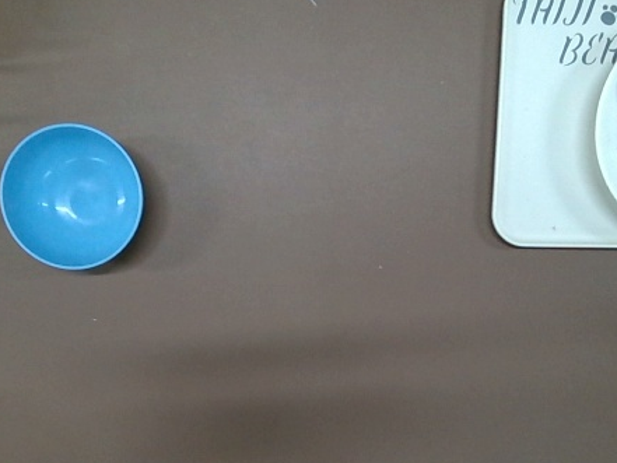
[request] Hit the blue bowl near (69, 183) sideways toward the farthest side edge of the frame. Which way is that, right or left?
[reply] Right
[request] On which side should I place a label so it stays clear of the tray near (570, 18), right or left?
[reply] Left
